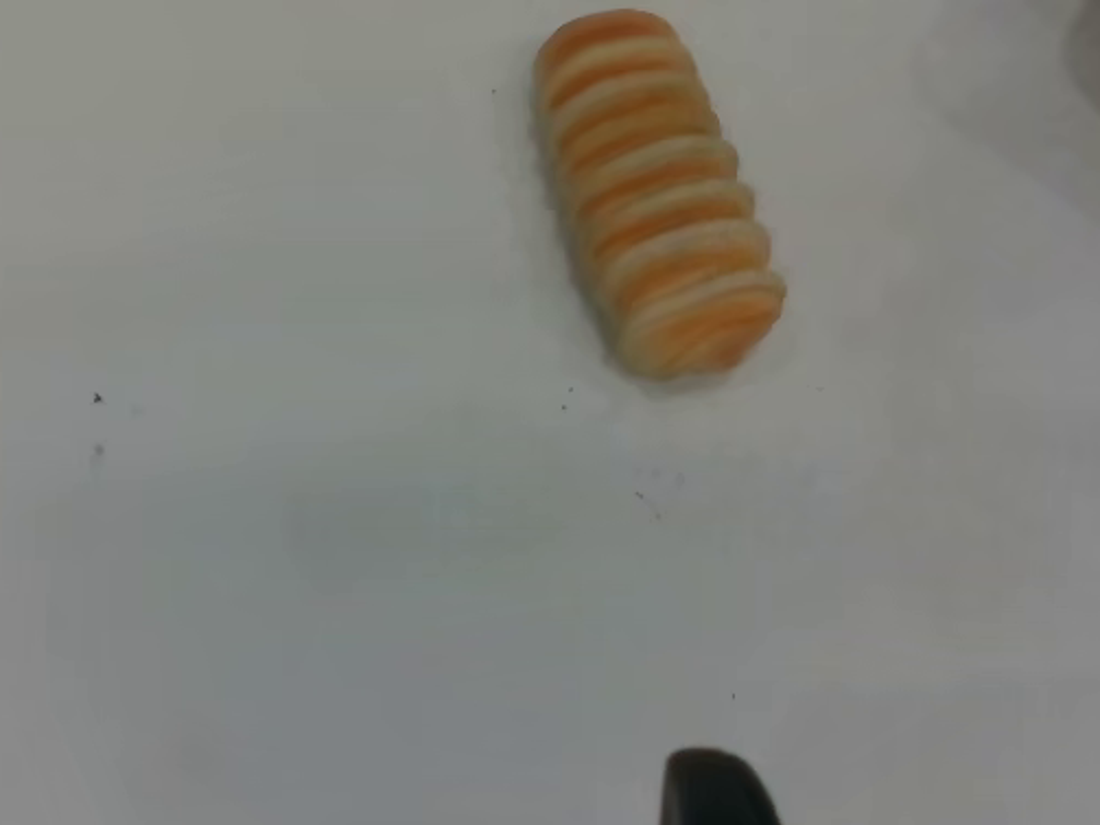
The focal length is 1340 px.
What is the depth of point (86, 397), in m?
0.480
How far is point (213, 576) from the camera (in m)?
0.457
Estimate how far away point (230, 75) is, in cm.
53.0
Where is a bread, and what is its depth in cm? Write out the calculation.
Pixel: (668, 239)
Endpoints: (567, 224), (738, 164)
Span in pixels = √((738 - 567)² + (224 - 164)²) = 181 px
Actual span ≈ 6.3 cm
Depth = focal length · actual span / span in pixels = 1340 · 6.3 / 181 = 46.6 cm
